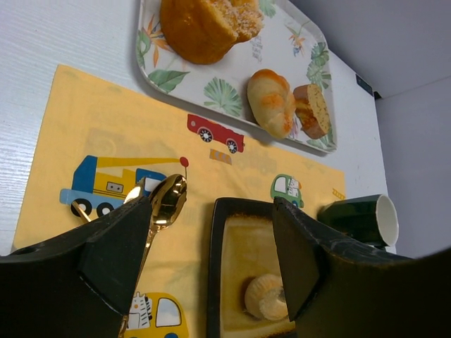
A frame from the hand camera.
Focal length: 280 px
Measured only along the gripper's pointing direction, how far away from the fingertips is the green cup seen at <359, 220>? 141 mm
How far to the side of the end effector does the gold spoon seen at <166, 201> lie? 52 mm left
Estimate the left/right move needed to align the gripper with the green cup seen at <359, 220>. 230 mm right
